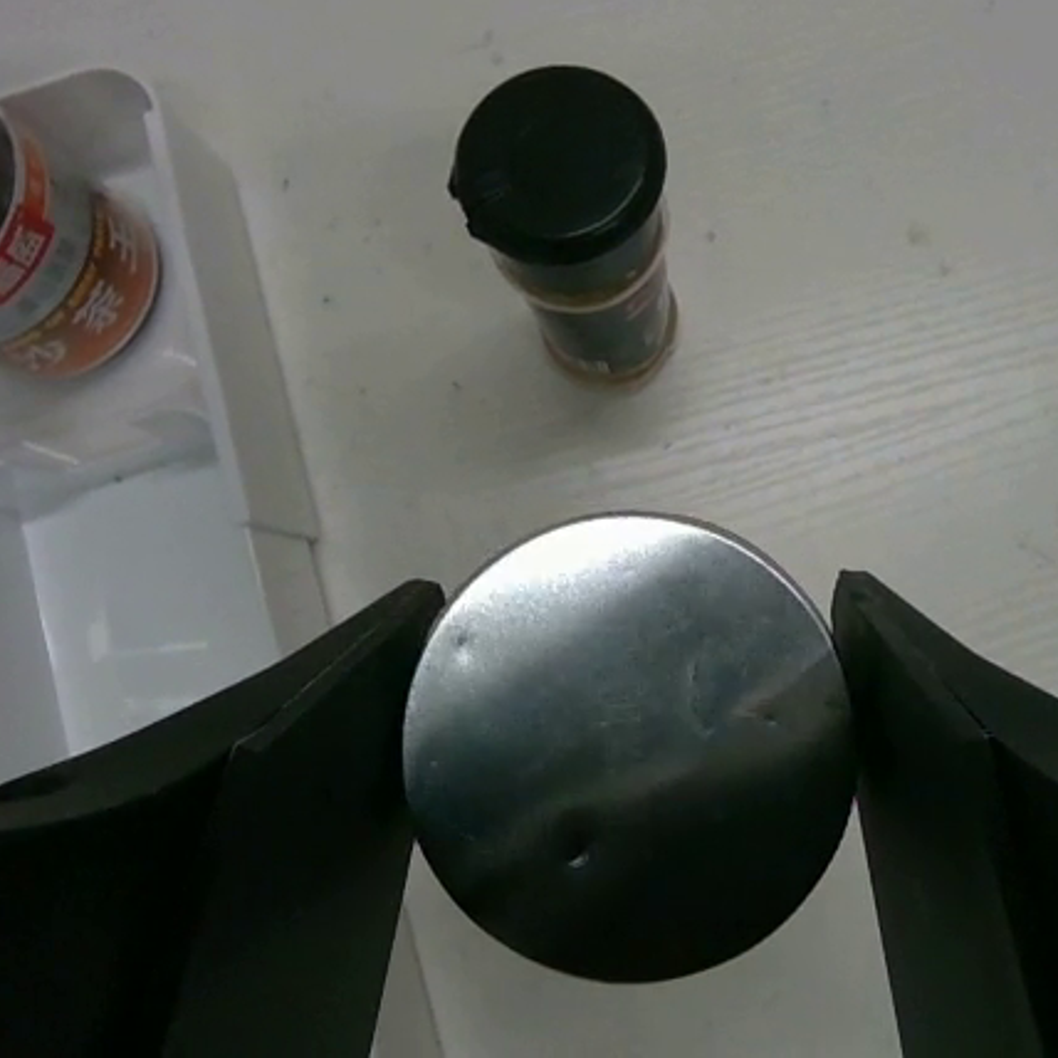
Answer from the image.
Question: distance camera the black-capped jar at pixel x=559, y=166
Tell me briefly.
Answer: In camera coordinates, the black-capped jar at pixel x=559, y=166 has a depth of 0.183 m.

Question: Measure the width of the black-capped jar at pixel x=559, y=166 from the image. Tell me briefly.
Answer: For the black-capped jar at pixel x=559, y=166, the width is 0.037 m.

